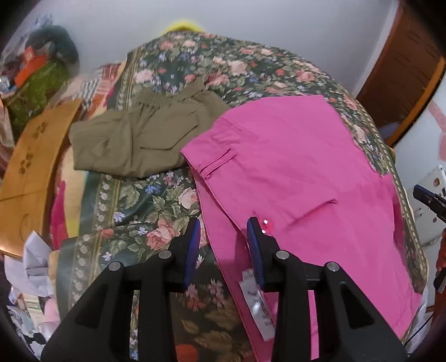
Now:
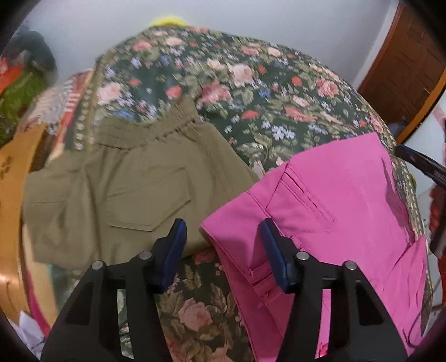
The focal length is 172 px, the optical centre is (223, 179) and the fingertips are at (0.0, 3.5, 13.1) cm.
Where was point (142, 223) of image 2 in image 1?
[163, 145]
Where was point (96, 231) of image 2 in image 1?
[131, 149]
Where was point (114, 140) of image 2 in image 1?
[149, 102]
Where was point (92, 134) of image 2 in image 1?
[130, 100]
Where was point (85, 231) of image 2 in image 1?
[124, 148]
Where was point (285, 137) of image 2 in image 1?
[255, 96]
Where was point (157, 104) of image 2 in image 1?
[178, 85]
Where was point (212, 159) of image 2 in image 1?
[211, 108]
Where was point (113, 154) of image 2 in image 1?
[147, 110]
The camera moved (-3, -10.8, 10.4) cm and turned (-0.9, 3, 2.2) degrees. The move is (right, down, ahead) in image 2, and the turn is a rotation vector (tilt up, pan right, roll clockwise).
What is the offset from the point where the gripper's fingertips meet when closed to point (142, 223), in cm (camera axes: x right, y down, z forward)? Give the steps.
Same point in image 1: (163, 145)
Lens distortion: too large to triangulate
Estimated depth ≈ 16.8 cm
Right of the camera ≈ -8.9 cm
Down from the camera ≈ 4.8 cm
From the fingertips = (right, down, depth) − fingertips = (-8.9, 4.8, 16.8) − (0.0, 3.5, 13.1) = (-8.9, 1.3, 3.7) cm
Would closing now pinch that exact spot? no
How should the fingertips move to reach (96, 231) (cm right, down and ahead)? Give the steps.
Same point in image 1: (131, 149)
Lens distortion: too large to triangulate
Estimated depth ≈ 14.9 cm
Right of the camera ≈ -14.4 cm
Down from the camera ≈ 6.0 cm
From the fingertips = (right, down, depth) − fingertips = (-14.4, 6.0, 14.9) − (0.0, 3.5, 13.1) = (-14.4, 2.5, 1.8) cm
Would closing now pinch that exact spot? no
